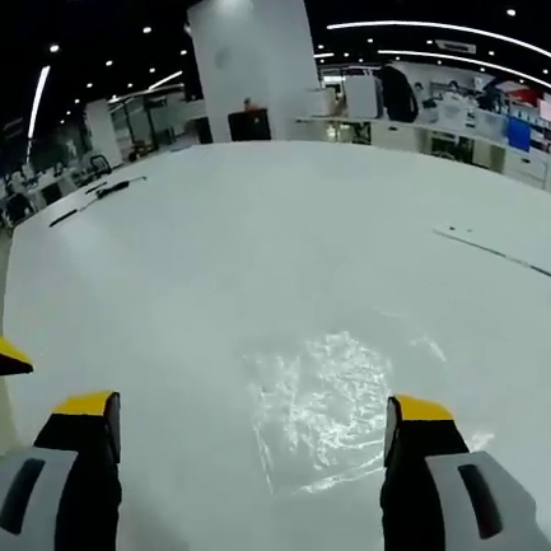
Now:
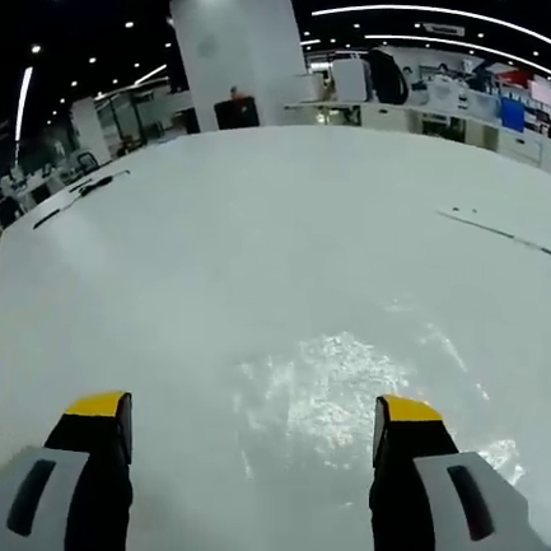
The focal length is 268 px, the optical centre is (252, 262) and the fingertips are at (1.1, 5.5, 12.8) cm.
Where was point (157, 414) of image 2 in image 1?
[163, 406]
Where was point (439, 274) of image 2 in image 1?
[432, 286]
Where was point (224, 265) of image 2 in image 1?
[237, 270]
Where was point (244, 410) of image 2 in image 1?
[253, 401]
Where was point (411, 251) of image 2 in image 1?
[408, 265]
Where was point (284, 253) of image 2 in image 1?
[292, 262]
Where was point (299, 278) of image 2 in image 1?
[305, 285]
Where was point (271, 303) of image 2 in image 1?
[280, 306]
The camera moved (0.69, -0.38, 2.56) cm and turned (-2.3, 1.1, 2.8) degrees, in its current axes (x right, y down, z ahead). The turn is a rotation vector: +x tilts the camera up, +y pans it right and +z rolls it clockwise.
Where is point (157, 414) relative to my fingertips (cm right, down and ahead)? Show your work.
Match in image 1: (163, 406)
Lens distortion: too large to triangulate
Depth ≈ 17.1 cm
Right of the camera ≈ -7.3 cm
Down from the camera ≈ 11.6 cm
Offset = (right, down, depth) - fingertips = (-7.3, 11.6, 17.1) - (1.1, 5.5, 12.8) = (-8.4, 6.1, 4.3) cm
Between the fingers? no
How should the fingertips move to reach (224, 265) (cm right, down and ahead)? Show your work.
Match in image 1: (237, 270)
Lens distortion: small
With the camera's turn undone = (237, 270) rotated by (2.3, -1.1, -2.8) degrees = (232, 260)
Disparity in x = 232 - 224 = 8 px, too small to triangulate
Depth ≈ 30.9 cm
Right of the camera = (x - centre x) * depth / focal length = (224 - 252) * 30.9 / 268 = -3.2 cm
Down from the camera = (y - centre y) * depth / focal length = (265 - 262) * 30.9 / 268 = 0.3 cm
Offset = (right, down, depth) - fingertips = (-3.2, 0.3, 30.9) - (1.1, 5.5, 12.8) = (-4.3, -5.2, 18.1) cm
Between the fingers? no
